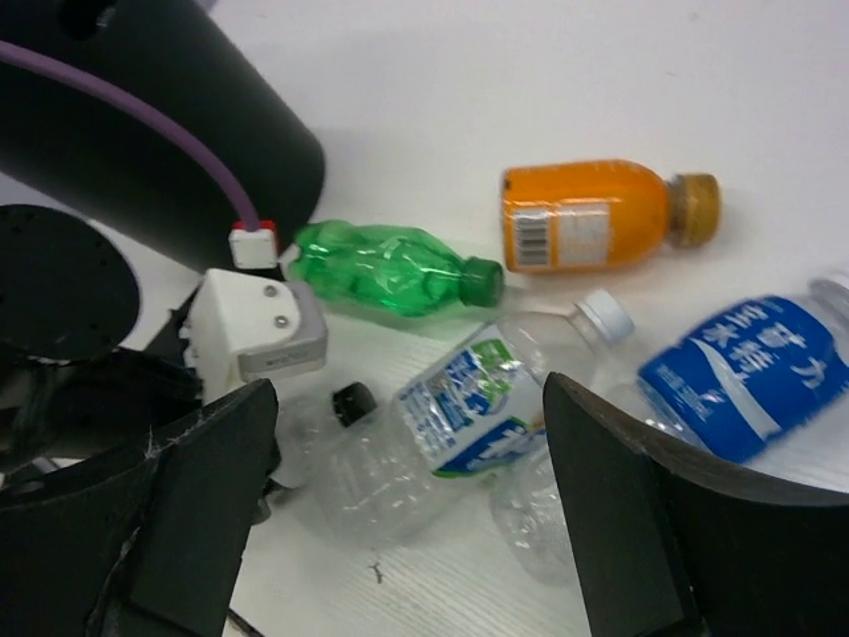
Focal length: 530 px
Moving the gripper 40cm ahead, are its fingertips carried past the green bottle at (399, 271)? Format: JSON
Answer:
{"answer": true}
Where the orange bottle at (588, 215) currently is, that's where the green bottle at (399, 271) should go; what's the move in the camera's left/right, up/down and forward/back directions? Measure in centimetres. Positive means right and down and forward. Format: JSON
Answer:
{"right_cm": 10.5, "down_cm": -2.4, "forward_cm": -6.0}
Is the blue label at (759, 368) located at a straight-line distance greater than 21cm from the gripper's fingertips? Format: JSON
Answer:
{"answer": false}
